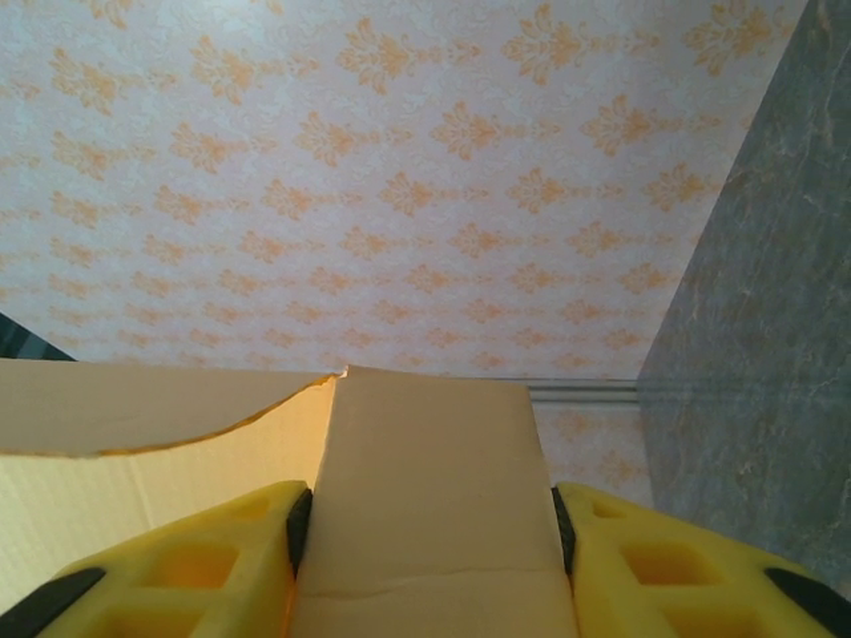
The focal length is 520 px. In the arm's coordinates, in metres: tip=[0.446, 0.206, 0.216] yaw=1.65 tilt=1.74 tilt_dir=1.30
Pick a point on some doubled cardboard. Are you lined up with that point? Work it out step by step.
Doubled cardboard: pixel (432, 538)
Spot straight below the gripper: right of the picture
Error right in the picture ≈ -0.013 m
Error up in the picture ≈ -0.002 m
Picture right, in the arm's axes = (cos(yaw), sin(yaw)) = (cos(1.65), sin(1.65)) = (-0.079, 0.997)
Picture up, in the arm's axes = (-sin(yaw), cos(yaw)) = (-0.997, -0.079)
Move = error right · picture right + error up · picture up = -0.013 · (-0.079, 0.997) + (-0.002) · (-0.997, -0.079) = (0.003, -0.013) m
Target = tip + move = (0.446, 0.206) + (0.003, -0.013) = (0.449, 0.193) m
Distance to move = √(0.003² + (-0.013)²) = 0.013 m
Lined up (within 0.02 m)? 0.013 < 0.02, so yes
